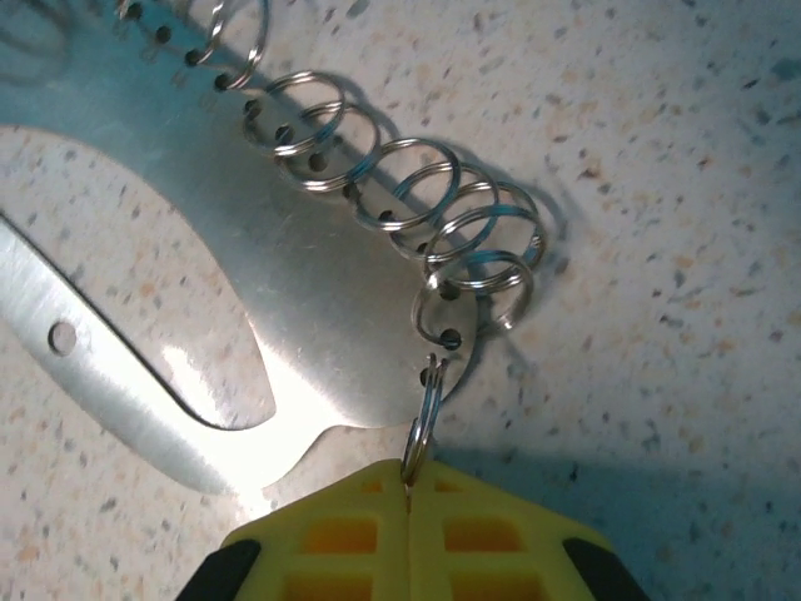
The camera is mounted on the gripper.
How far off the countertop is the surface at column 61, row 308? It's 0.0 centimeters up.
